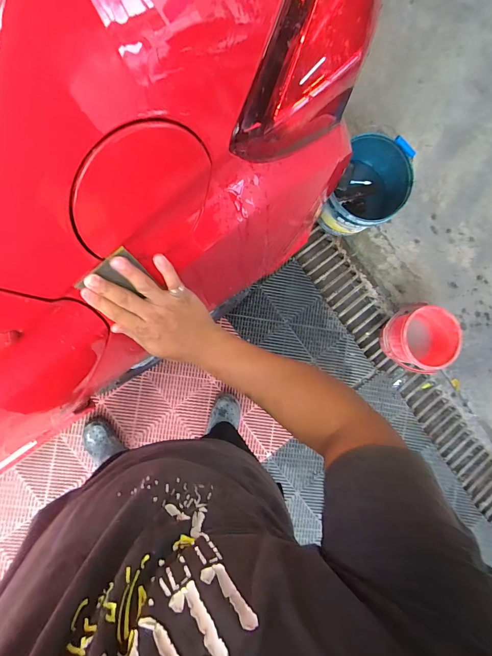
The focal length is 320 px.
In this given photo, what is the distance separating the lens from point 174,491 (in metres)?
0.347

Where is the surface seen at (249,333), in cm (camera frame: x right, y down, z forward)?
(1.4, 2.3, 140.0)

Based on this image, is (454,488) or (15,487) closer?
(15,487)

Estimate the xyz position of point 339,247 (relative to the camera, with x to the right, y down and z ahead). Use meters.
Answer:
(0.429, -0.368, 1.485)

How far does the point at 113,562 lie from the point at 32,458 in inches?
50.01

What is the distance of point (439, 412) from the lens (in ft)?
4.965

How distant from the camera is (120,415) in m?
1.281

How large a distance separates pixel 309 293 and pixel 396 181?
0.538m

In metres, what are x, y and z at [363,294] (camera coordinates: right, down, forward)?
(0.544, -0.155, 1.504)

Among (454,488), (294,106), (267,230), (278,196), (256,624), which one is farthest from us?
(454,488)

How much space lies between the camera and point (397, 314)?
4.686 feet

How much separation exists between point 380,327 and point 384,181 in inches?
24.15

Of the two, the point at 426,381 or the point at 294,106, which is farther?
the point at 426,381

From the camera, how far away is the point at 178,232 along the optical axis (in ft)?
1.340

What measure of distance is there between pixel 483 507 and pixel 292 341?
155.0cm

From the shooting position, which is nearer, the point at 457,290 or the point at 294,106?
the point at 294,106

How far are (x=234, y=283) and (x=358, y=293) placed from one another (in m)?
1.029

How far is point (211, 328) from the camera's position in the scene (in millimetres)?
453

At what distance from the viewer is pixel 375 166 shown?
1.298m

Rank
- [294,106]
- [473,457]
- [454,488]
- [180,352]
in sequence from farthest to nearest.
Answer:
[473,457] → [454,488] → [180,352] → [294,106]

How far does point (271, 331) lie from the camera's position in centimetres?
139.3

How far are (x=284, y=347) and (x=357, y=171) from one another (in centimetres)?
76.2

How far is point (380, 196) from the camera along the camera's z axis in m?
1.319
